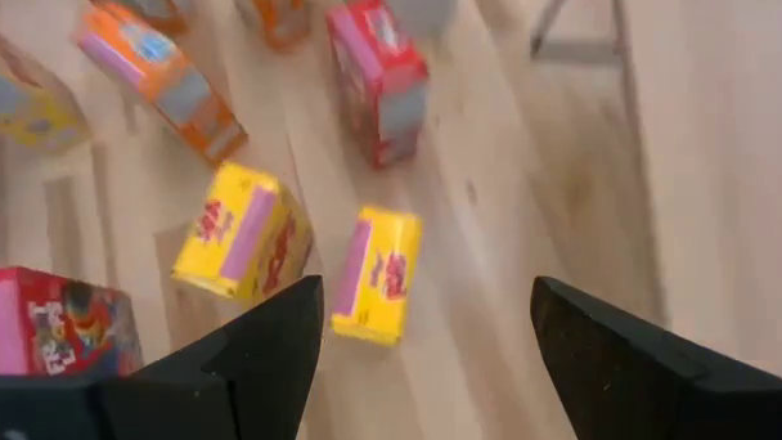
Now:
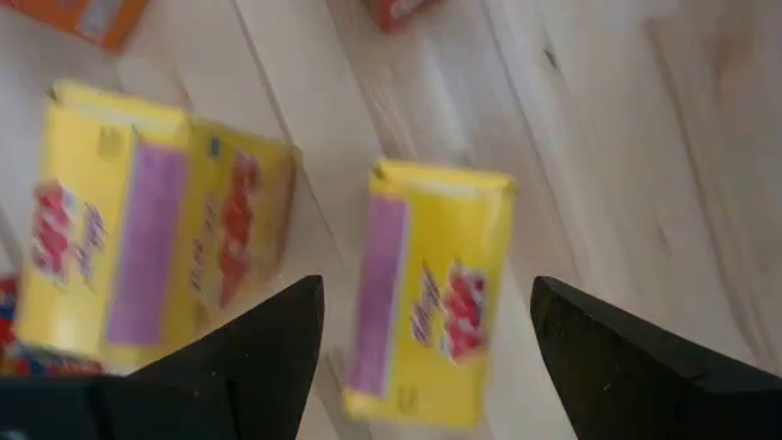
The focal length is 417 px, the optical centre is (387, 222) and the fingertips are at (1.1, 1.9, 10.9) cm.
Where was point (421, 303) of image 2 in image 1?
[374, 269]
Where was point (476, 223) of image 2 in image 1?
[402, 233]
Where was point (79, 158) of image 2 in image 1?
[230, 189]
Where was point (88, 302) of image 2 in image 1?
[216, 254]
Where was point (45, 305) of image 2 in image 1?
[195, 254]
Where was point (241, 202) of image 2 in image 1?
[285, 238]
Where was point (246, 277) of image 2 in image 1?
[277, 286]
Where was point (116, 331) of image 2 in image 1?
[226, 270]
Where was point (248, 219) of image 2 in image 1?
[285, 251]
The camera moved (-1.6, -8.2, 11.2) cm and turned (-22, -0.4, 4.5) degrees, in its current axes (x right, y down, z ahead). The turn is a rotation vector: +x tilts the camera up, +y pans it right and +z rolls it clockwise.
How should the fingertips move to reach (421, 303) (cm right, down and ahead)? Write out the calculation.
Same point in image 1: (374, 269)
Lens distortion: small
Corrected for the turn = (374, 269) rotated by (22, 0.4, -4.5) degrees = (374, 107)
Shift in y = 107 - 303 = -196 px
Pixels from centre = 107 - 222 = -115 px
Depth = (focal length * move down - pixels from centre * move ahead) / shift = (417 * (-8.2) - (-115) * 11.2) / (-196) = (-3419.4 - (-1288)) / (-196) = -2131.4 / (-196) = 10.9 cm
Right of the camera = (x - centre x) * depth / focal length = (421 - 387) * 10.9 / 417 = 0.9 cm
Down from the camera = (y - centre y) * depth / focal length = (303 - 222) * 10.9 / 417 = 2.1 cm
From the fingertips = (right, down, depth) - fingertips = (0.9, 2.1, 10.9) - (1.1, 1.9, 10.9) = (-0.2, 0.2, 0.0) cm
Would closing now pinch that exact spot? yes
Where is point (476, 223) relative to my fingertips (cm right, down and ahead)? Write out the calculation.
Same point in image 1: (402, 233)
Lens distortion: small
Corrected for the turn = (402, 233) rotated by (22, 0.4, -4.5) degrees = (400, 65)
Shift in y = 65 - 223 = -158 px
Pixels from centre = 65 - 222 = -157 px
Depth = (focal length * move down - pixels from centre * move ahead) / shift = (417 * (-8.2) - (-157) * 11.2) / (-158) = (-3419.4 - (-1758.4)) / (-158) = -1661 / (-158) = 10.5 cm
Right of the camera = (x - centre x) * depth / focal length = (476 - 387) * 10.5 / 417 = 2.2 cm
Down from the camera = (y - centre y) * depth / focal length = (223 - 222) * 10.5 / 417 = 0.0 cm
From the fingertips = (right, down, depth) - fingertips = (2.2, 0.0, 10.5) - (1.1, 1.9, 10.9) = (1.1, -1.9, -0.4) cm
Would closing now pinch that exact spot? no
